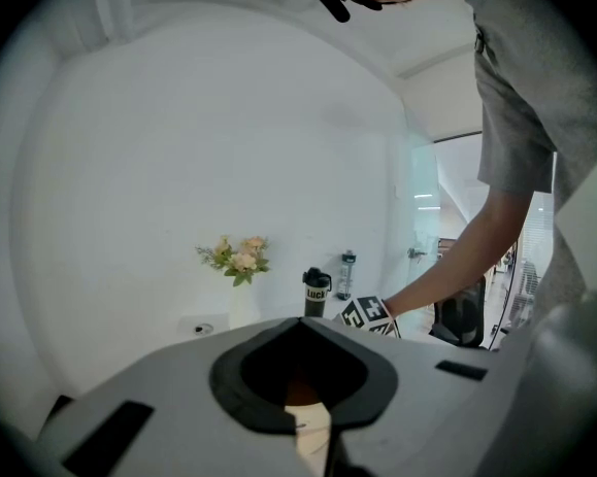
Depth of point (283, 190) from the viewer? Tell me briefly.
Its depth is about 605 mm.
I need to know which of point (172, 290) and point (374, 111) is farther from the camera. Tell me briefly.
Point (374, 111) lies farther out.
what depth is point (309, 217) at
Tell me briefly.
About 671 mm.
